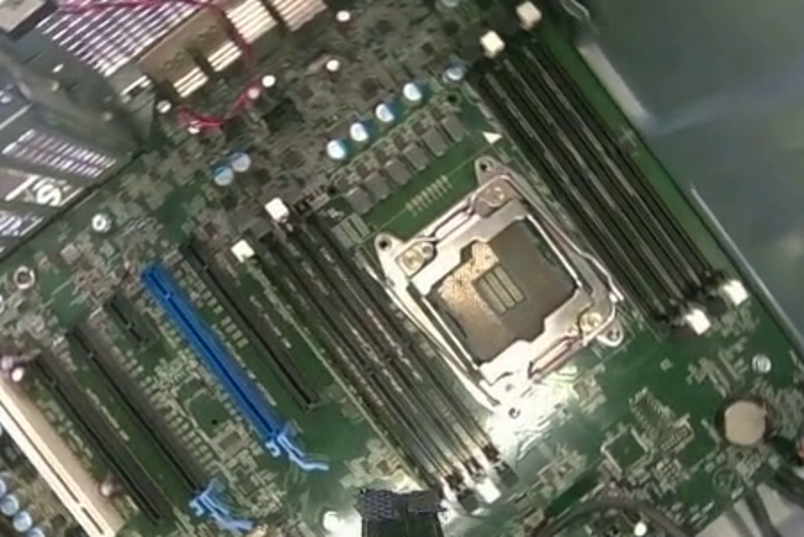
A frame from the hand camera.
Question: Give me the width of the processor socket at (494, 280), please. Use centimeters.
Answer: 7.6 cm

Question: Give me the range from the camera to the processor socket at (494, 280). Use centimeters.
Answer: 31.5 cm

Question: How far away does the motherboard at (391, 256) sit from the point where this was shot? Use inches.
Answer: 12.3 in

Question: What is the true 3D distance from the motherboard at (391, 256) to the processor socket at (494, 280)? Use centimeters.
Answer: 4.8 cm

